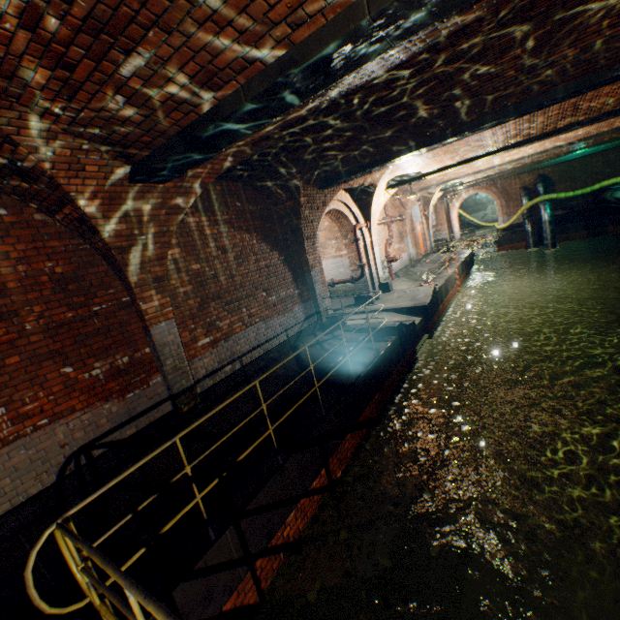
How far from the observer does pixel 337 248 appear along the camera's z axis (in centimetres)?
1395

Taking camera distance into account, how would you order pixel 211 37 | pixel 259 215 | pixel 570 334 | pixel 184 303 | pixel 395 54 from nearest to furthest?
pixel 211 37 < pixel 395 54 < pixel 184 303 < pixel 259 215 < pixel 570 334

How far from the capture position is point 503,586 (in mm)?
6668

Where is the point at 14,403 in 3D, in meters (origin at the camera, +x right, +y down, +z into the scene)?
(-3.72, 1.17, 3.89)

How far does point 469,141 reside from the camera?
913 cm

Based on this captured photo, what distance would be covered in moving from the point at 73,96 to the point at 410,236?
57.5 ft

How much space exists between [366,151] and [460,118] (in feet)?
6.05

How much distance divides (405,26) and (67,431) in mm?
5944

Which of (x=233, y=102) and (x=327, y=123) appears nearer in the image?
(x=233, y=102)

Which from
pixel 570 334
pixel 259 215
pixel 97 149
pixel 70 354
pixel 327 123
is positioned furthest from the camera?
pixel 570 334

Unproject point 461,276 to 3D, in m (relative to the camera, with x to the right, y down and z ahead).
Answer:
(8.84, -1.95, 18.08)

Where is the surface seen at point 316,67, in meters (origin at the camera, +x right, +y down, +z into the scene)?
(0.05, -2.04, 2.61)

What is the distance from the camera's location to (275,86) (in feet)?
9.02

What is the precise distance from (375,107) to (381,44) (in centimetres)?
276

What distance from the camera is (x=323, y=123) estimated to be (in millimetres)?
5129

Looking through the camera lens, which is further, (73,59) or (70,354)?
(70,354)

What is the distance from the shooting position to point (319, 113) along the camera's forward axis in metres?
4.66

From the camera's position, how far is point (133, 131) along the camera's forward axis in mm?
3344

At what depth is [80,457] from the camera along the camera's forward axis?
4.40 meters

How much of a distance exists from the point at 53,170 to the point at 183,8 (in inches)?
97.7

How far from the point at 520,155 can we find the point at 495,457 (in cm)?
1226

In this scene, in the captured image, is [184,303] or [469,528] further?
[469,528]

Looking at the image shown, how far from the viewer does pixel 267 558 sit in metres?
4.10
